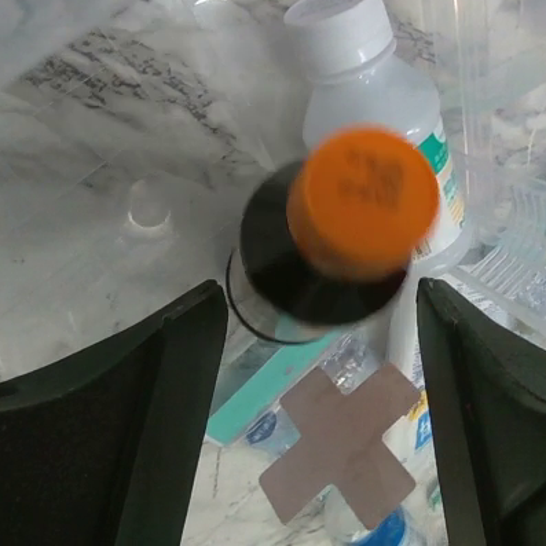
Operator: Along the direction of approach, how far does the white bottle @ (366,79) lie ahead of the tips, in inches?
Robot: 2.0 in
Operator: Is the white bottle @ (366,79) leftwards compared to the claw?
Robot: no
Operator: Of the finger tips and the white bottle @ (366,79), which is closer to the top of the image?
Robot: the white bottle @ (366,79)
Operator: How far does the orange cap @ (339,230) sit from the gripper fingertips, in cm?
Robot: 5.8 cm
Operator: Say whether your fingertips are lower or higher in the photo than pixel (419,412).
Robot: higher
